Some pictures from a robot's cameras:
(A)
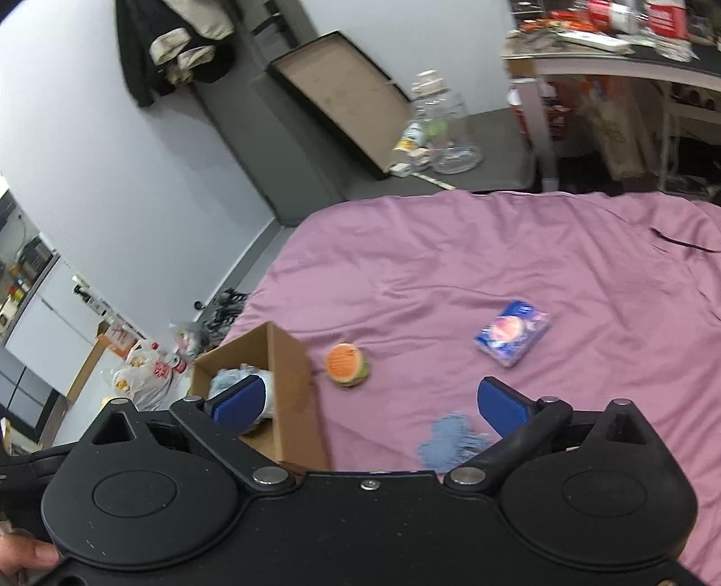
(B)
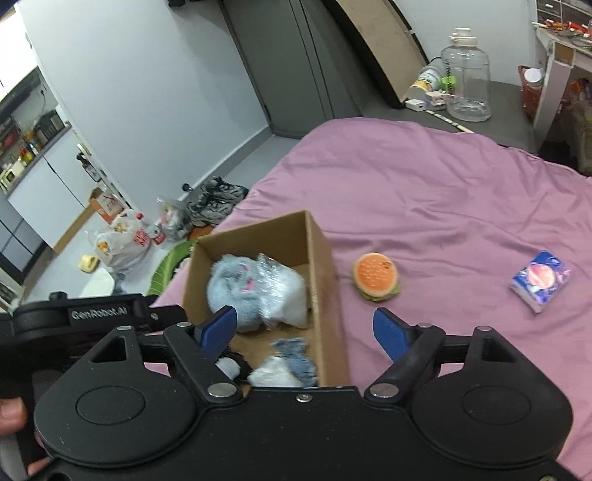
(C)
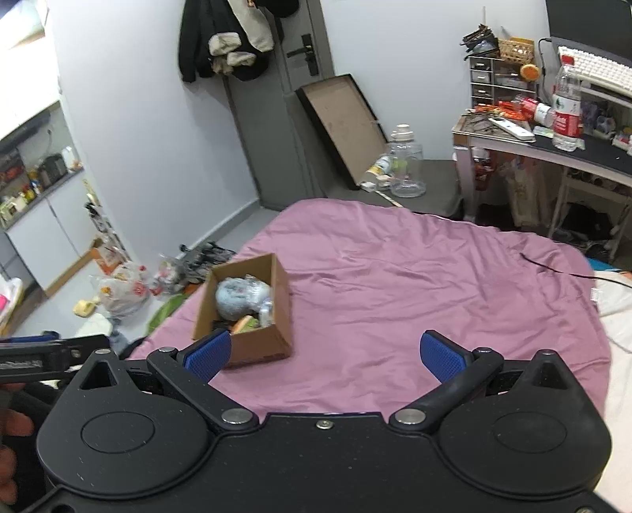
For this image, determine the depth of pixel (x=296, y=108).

Roughly 86.1 cm.

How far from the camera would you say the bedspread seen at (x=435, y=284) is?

Around 53.7 cm.

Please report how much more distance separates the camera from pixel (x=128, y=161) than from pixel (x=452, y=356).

106.1 cm behind.

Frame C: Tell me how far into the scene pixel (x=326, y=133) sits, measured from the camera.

Depth: 90.1 cm.

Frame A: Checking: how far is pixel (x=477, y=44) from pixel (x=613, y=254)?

Just about 69.5 cm.

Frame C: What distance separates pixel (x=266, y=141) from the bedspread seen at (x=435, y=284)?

The distance is about 138.2 cm.

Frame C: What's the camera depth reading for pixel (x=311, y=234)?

The camera is 75.4 cm from pixel (x=311, y=234).

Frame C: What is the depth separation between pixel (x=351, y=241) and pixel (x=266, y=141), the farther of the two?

Pixel (x=266, y=141) sits 87.8 cm further back.

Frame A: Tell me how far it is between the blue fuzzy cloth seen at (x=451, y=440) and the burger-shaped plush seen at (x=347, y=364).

Straight line: 16.3 cm.

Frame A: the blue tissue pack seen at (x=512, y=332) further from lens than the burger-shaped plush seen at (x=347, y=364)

No

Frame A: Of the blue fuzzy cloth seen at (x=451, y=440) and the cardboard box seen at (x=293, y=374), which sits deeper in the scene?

My answer is the cardboard box.

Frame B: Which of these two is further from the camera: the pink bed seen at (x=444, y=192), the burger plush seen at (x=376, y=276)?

The pink bed lies farther out.

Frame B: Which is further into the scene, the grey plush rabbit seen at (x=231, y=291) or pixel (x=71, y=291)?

I'd go with pixel (x=71, y=291).

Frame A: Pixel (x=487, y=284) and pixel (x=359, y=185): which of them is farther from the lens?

Farther: pixel (x=359, y=185)

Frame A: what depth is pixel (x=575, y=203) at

Around 40.7 cm.

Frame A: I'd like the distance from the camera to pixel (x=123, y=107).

Roughly 93.3 cm from the viewpoint.

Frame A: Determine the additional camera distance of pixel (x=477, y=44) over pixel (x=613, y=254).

Pixel (x=477, y=44) is 32.6 cm farther back.

